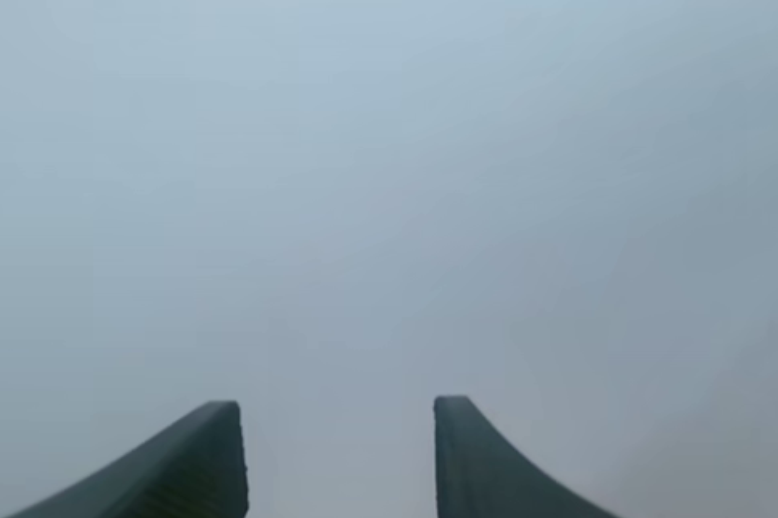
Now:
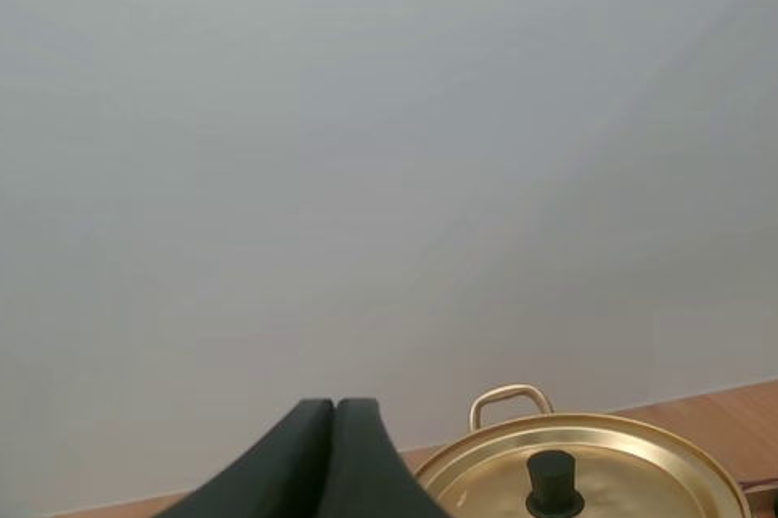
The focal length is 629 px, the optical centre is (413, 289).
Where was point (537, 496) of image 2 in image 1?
out of view
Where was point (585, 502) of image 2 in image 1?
out of view
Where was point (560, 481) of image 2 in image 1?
out of view
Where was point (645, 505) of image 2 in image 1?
out of view
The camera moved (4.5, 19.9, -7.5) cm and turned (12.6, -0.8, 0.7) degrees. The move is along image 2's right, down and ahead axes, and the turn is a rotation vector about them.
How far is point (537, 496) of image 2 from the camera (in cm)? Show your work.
Same point in image 1: out of view, so can't triangulate
Depth ≈ 30.3 cm
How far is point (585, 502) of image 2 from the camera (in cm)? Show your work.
Same point in image 1: out of view, so can't triangulate
Depth ≈ 30.4 cm
